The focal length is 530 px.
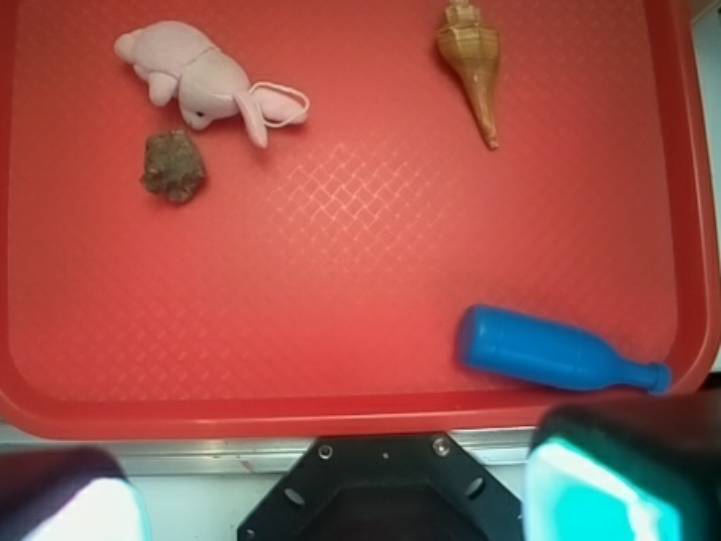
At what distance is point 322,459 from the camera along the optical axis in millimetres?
270

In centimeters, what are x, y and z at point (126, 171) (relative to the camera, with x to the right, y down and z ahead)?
(-13.3, -5.7, 29.4)

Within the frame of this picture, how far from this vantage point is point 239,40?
305 millimetres

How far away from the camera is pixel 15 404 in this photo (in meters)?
0.262

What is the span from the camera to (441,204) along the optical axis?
300 millimetres

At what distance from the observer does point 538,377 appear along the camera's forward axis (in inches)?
10.55

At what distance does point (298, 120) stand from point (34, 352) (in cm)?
19.7

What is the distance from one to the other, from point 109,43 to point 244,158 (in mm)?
108

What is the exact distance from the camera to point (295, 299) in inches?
11.42

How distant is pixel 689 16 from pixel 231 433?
35.9 centimetres

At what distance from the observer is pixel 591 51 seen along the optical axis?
315 mm

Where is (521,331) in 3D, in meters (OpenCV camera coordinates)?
(0.082, 0.031, 0.268)

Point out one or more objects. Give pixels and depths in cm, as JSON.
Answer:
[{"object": "red textured plastic tray", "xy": [336, 306], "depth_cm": 29.0}]

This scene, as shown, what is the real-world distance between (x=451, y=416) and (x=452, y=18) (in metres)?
0.219

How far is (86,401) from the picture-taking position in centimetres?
27.8
